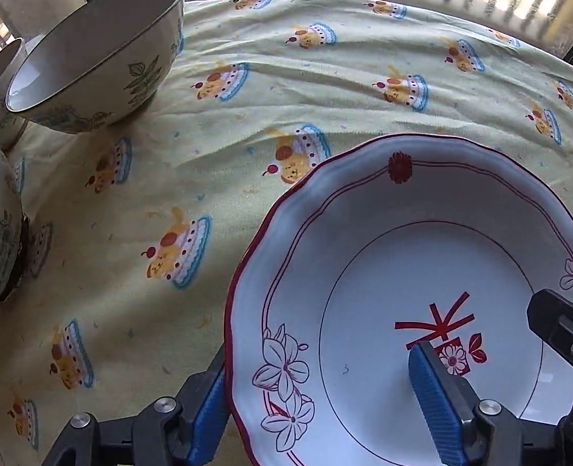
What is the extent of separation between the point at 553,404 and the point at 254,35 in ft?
0.97

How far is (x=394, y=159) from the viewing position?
0.386 ft

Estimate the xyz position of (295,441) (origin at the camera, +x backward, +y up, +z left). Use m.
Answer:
(-0.090, -0.071, -0.001)

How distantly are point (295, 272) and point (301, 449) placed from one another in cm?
6.4

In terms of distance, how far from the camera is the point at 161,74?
6.03 inches

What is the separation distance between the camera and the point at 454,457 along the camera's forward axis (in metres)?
0.06

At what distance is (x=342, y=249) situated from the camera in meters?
0.12

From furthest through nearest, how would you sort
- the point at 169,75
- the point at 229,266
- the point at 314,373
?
the point at 169,75 > the point at 229,266 > the point at 314,373

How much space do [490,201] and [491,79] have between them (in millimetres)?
137

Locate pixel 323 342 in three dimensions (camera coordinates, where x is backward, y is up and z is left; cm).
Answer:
(-11.5, -4.2, -1.4)

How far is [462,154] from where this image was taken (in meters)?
0.12

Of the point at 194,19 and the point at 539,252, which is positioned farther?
the point at 194,19

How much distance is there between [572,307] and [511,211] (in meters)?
0.05

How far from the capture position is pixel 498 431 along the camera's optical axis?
52mm

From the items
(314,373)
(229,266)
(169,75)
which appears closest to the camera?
(314,373)

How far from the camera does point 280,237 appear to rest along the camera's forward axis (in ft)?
0.36

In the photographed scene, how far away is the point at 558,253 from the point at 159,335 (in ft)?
0.64

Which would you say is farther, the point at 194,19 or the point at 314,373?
the point at 194,19

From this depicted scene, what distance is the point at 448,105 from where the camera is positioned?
16.8 centimetres

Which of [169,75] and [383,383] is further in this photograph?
[169,75]

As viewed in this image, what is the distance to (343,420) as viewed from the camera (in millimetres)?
106

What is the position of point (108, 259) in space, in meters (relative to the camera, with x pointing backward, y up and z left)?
(-0.147, -0.012, 0.096)

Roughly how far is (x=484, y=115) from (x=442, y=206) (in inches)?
3.97
